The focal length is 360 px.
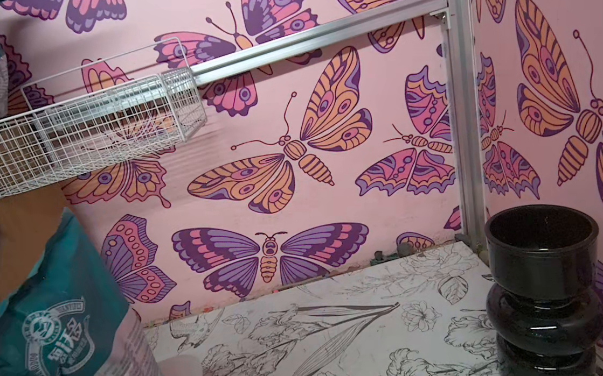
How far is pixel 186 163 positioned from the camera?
2.171ft

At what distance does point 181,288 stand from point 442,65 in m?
0.631

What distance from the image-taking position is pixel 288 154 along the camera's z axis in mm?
668

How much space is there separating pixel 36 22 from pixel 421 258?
0.746 m

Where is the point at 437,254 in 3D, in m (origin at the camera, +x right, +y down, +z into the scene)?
(0.251, 0.115, 0.669)

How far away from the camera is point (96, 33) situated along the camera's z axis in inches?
23.43

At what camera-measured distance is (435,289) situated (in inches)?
23.09

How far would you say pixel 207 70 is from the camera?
0.583m

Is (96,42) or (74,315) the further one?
(96,42)

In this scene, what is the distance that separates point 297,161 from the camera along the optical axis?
2.208ft

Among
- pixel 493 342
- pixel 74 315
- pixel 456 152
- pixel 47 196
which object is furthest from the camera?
pixel 456 152

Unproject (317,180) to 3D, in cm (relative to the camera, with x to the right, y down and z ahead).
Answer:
(3.0, -1.2, 68.4)

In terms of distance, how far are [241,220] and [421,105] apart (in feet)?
1.267

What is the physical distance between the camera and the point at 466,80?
0.614 meters

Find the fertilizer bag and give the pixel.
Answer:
[60, 363]

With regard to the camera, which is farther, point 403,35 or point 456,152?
point 456,152

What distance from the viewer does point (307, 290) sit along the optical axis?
67.4 centimetres

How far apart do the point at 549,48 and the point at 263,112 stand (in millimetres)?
416
